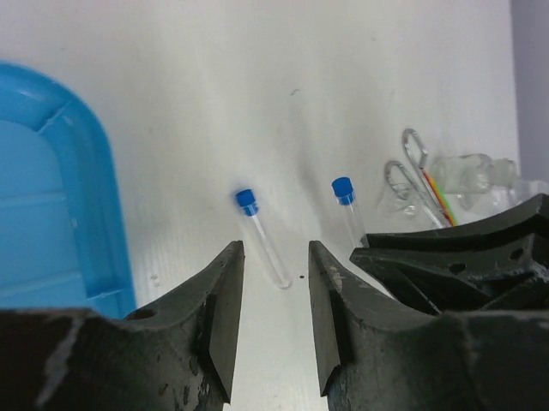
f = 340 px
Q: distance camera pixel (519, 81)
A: Pixel (519, 81) appears at a camera distance of 612 millimetres.
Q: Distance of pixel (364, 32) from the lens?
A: The estimated depth of pixel (364, 32) from the camera is 327 millimetres.
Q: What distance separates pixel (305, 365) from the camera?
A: From the viewpoint of this photo, pixel (305, 365) is 281 millimetres away.
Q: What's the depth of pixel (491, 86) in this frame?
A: The distance from the camera to pixel (491, 86) is 511 millimetres.
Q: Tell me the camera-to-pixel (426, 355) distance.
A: From where the picture was taken, pixel (426, 355) is about 39 millimetres away.
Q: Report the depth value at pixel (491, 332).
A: Pixel (491, 332) lies at roughly 33 millimetres from the camera.
